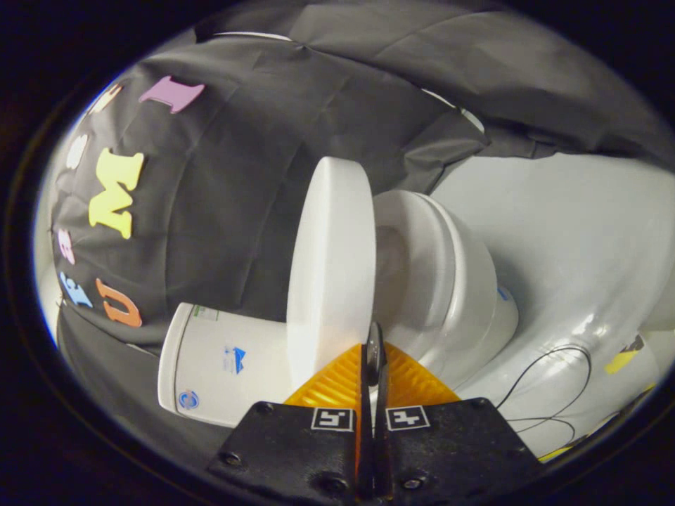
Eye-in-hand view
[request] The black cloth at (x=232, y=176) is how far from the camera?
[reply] Around 76.4 cm
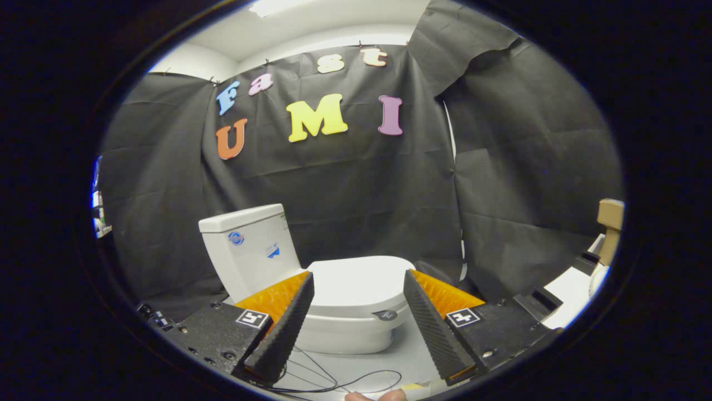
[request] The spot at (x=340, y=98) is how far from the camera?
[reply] Around 98.3 cm
